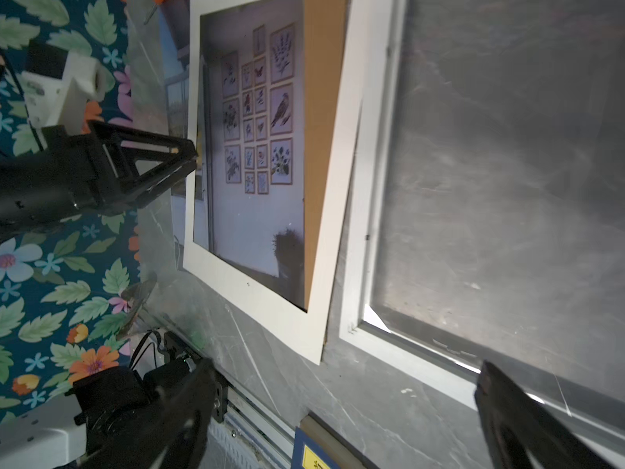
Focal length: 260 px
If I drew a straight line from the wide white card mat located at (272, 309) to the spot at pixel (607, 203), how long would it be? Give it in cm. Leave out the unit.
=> 31.8
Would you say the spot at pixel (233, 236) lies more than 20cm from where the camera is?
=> yes
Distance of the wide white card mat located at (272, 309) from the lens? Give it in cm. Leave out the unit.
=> 33.9
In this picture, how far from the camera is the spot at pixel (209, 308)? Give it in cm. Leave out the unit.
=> 45.4
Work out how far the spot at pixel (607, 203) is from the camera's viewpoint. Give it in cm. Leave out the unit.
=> 13.2
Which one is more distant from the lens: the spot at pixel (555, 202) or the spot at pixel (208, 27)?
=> spot at pixel (208, 27)
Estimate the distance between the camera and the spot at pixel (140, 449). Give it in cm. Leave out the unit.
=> 6.7
